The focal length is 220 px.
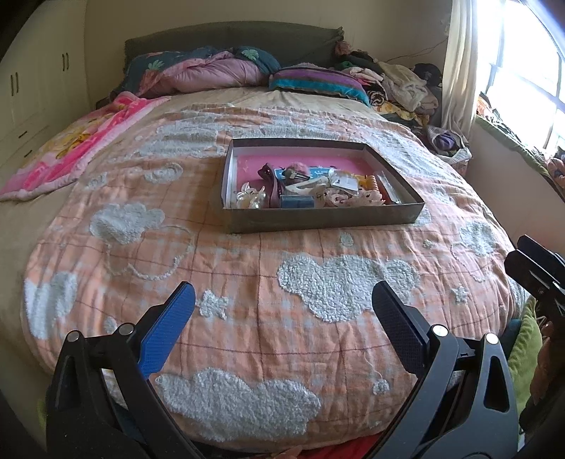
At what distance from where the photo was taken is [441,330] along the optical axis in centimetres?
6.1

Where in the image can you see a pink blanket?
(81, 148)

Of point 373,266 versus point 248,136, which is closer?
point 373,266

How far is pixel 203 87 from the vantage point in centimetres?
105.4

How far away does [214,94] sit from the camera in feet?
3.249

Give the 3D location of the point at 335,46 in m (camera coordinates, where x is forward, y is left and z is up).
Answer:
(1.504, -0.509, 1.692)

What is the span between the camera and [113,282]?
7.74 inches

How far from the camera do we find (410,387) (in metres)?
0.154

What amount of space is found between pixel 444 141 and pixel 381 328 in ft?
5.312

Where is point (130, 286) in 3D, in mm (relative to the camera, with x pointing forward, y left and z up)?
(197, 172, -70)

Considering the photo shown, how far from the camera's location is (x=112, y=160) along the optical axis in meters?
0.405

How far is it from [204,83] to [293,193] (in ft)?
3.896

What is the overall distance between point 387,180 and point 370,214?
0.382 ft

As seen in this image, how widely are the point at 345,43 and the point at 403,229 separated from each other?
210.3 centimetres

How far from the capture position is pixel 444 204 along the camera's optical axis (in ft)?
1.197

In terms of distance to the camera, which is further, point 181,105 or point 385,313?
point 181,105

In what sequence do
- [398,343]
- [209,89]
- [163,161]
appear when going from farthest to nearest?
1. [209,89]
2. [163,161]
3. [398,343]

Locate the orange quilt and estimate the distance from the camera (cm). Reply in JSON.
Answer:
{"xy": [247, 282], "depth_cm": 22.1}

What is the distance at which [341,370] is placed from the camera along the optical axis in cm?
16.4

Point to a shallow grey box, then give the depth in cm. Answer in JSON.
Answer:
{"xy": [318, 221], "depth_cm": 27.3}
